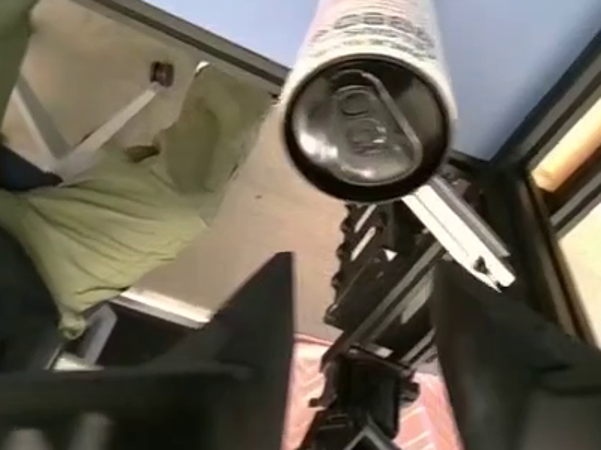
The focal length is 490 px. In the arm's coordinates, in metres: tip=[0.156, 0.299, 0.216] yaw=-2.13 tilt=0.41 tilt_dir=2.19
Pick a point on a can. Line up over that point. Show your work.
Can: pixel (365, 96)
Spot straight below the gripper: (387, 134)
Offset right in the picture ≈ -0.008 m
Offset up in the picture ≈ 0.011 m
Picture right, in the arm's axes = (cos(yaw), sin(yaw)) = (cos(-2.13), sin(-2.13)) = (-0.531, -0.848)
Picture up, in the arm's axes = (-sin(yaw), cos(yaw)) = (0.848, -0.531)
Move = offset right × picture right + offset up × picture up = -0.008 × (-0.531, -0.848) + 0.011 × (0.848, -0.531) = (0.014, 0.001) m
Goal = tip + move = (0.156, 0.299) + (0.014, 0.001) = (0.170, 0.300) m
Distance to move = √(0.014² + 0.001²) = 0.014 m
Already lined up (within 0.02 m)? 0.014 < 0.02, so yes
